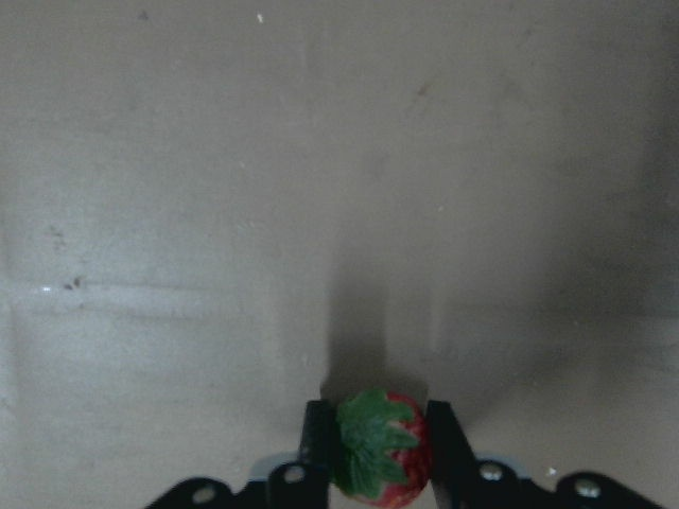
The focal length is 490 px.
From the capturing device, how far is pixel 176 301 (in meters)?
0.147

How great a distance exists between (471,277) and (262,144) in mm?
72

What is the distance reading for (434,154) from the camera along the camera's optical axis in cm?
13.8

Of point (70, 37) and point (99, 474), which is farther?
point (99, 474)

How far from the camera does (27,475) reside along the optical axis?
0.160m

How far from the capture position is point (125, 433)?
6.18 inches

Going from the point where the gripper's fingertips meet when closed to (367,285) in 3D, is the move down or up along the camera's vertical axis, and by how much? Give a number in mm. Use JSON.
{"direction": "up", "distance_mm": 49}

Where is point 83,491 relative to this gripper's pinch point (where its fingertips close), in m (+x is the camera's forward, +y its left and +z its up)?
(0.002, 0.097, -0.020)

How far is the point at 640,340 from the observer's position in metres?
0.151

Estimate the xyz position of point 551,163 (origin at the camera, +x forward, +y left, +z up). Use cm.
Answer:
(13.9, -5.9, 2.6)

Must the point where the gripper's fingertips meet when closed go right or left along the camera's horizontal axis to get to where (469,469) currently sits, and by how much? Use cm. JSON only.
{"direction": "right", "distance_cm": 1.8}

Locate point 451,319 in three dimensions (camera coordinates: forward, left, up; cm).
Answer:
(14.9, -3.3, -1.9)

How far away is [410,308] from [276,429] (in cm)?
5.8

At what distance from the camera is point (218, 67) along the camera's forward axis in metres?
0.132

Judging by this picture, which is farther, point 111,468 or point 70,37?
point 111,468

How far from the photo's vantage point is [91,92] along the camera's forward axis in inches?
5.24

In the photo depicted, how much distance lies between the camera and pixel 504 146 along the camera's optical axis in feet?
0.451

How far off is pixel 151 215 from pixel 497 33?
0.107 meters

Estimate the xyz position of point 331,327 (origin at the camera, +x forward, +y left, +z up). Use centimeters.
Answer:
(14.9, 0.3, -2.2)

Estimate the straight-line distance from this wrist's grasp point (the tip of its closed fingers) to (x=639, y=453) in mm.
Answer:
86

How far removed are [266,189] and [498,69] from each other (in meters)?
0.071

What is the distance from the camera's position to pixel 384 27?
0.130 m

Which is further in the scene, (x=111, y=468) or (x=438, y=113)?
(x=111, y=468)

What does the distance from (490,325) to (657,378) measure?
5.7 centimetres

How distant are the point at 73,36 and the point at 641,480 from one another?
219 mm
